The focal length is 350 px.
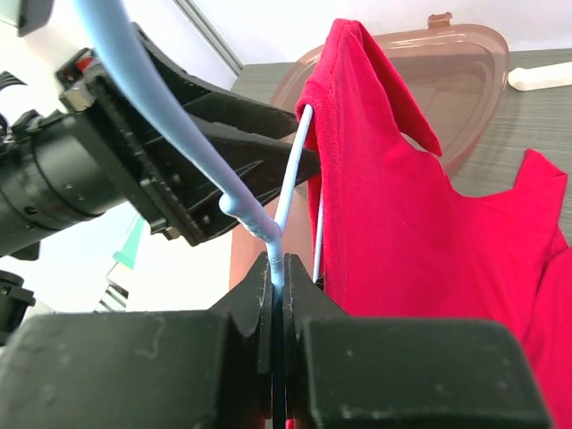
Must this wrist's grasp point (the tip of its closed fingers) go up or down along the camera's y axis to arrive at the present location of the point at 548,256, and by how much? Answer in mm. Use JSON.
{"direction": "down", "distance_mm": 37}

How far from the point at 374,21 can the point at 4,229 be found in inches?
28.95

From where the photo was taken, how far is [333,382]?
0.03m

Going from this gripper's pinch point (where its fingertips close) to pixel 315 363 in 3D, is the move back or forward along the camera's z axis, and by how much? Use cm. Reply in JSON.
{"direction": "back", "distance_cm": 11.7}

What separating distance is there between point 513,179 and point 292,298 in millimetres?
562

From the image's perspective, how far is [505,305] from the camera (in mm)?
428

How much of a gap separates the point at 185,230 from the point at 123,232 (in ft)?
2.75

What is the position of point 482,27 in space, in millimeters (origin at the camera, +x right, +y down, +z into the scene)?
(310, -297, 550)

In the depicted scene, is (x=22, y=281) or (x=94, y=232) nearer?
(x=22, y=281)

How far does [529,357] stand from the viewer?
0.41 m

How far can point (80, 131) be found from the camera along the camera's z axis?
156 millimetres

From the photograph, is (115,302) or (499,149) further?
(115,302)

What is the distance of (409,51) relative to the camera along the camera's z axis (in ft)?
2.12

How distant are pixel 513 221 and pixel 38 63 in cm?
54.6

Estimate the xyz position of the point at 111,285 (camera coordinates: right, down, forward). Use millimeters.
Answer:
(-465, 189, 919)

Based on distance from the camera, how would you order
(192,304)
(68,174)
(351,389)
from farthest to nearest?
(192,304)
(68,174)
(351,389)

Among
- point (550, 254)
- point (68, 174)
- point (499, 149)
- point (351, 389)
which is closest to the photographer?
point (351, 389)

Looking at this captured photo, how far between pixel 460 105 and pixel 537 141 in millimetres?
136

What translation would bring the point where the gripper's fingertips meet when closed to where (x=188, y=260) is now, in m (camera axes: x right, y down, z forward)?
(-0.127, 0.043, 0.307)

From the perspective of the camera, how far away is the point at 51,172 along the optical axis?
176 mm

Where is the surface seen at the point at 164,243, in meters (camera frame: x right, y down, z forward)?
(-0.175, 0.042, 0.496)

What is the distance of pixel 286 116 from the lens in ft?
0.81

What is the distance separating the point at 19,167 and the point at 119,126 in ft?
0.22

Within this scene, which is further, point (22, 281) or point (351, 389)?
point (22, 281)

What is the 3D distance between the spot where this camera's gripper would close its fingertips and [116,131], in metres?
0.10

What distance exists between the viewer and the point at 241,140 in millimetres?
177

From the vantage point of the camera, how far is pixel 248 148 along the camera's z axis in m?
0.18
